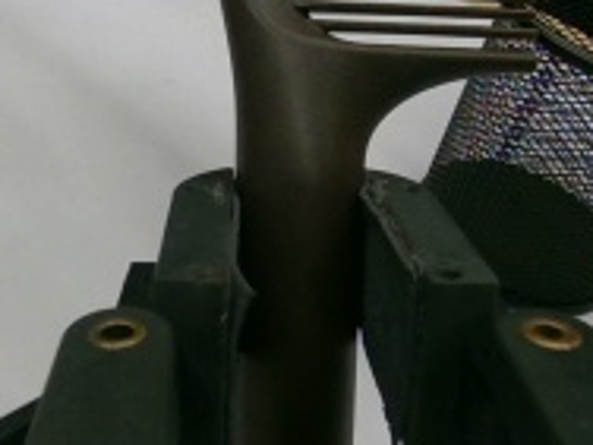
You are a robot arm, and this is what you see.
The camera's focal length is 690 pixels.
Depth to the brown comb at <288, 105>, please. 7.9 cm
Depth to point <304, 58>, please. 7.9 cm
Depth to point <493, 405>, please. 6.9 cm
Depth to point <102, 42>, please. 32.6 cm
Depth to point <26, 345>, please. 20.0 cm
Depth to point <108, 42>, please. 32.7 cm
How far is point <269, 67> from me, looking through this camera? 7.9 cm
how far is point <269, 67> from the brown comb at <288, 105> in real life 0.5 cm
